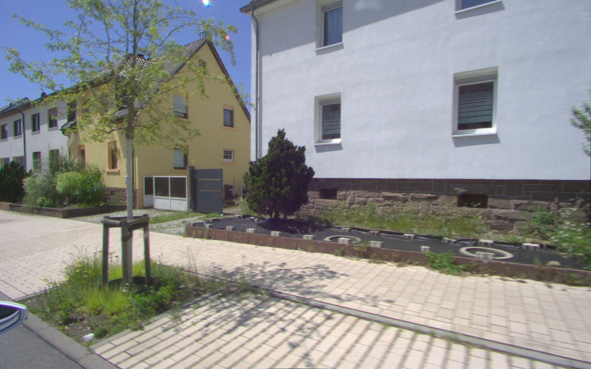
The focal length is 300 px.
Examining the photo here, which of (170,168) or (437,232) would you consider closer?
(437,232)

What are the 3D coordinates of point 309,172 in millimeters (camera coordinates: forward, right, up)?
(8321, 384, 457)

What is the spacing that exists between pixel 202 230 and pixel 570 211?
811 centimetres

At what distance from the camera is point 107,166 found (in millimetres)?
16948

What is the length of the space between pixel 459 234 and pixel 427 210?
1.06 metres

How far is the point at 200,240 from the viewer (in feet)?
25.0

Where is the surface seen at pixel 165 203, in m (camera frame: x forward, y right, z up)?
(14.10, -6.08, -0.59)

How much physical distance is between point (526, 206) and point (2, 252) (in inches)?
459

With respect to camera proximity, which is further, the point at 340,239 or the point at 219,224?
the point at 219,224

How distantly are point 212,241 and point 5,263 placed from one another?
156 inches

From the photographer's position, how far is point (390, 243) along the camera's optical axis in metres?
6.59

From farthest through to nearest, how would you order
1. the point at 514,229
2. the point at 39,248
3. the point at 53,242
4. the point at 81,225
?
1. the point at 81,225
2. the point at 53,242
3. the point at 39,248
4. the point at 514,229

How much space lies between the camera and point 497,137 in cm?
667

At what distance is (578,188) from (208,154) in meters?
16.9

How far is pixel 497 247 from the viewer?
5890mm

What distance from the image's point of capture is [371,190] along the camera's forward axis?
8434 mm

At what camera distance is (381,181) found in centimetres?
824

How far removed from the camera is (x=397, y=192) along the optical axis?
8.02m

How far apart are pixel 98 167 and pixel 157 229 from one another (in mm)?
7762

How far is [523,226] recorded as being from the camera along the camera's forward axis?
6.51m

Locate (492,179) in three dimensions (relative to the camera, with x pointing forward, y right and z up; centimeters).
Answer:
(672, 437, 22)

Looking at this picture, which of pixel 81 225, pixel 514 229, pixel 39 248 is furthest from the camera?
pixel 81 225

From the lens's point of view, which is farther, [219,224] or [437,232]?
[219,224]
